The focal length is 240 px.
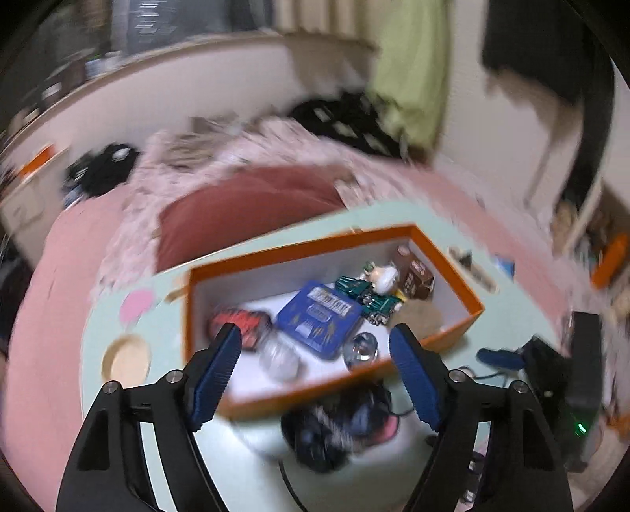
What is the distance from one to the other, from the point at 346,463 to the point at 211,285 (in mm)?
205

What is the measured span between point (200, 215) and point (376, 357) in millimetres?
318

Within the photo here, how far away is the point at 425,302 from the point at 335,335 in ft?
0.329

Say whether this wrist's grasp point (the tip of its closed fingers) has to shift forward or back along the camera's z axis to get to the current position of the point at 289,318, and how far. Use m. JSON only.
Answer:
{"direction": "forward", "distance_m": 0.098}

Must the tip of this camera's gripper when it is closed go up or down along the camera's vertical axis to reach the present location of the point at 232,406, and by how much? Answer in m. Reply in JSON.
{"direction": "down", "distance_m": 0.059}

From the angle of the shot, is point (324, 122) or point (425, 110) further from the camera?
point (324, 122)

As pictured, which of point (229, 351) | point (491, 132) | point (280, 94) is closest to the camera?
point (229, 351)

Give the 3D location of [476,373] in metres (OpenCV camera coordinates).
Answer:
(0.171, 0.114, 0.194)

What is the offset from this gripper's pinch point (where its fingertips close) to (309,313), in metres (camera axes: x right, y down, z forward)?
(-0.004, 0.012, 0.101)

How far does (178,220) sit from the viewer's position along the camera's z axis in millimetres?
349

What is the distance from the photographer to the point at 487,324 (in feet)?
0.766

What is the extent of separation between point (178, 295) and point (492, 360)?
365 mm

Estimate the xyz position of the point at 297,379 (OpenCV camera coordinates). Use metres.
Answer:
(-0.014, 0.104, 0.202)

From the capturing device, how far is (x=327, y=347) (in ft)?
0.700

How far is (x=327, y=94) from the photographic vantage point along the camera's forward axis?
3.637 ft

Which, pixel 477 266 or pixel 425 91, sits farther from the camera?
pixel 425 91

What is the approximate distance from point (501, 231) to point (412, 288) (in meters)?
0.759

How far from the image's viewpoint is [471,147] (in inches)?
30.81

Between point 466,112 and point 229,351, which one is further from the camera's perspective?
point 466,112

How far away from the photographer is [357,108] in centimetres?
104.9

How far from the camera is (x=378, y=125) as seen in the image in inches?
41.66

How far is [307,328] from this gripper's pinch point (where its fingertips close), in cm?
9.6

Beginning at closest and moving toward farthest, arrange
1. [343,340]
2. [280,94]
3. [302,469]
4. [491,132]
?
1. [302,469]
2. [343,340]
3. [491,132]
4. [280,94]

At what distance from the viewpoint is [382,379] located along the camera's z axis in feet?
0.608

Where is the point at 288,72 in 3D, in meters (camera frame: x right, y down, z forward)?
(-0.131, -0.986, 0.956)

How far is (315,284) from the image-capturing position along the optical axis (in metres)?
0.253

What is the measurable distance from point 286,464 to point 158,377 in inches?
5.94
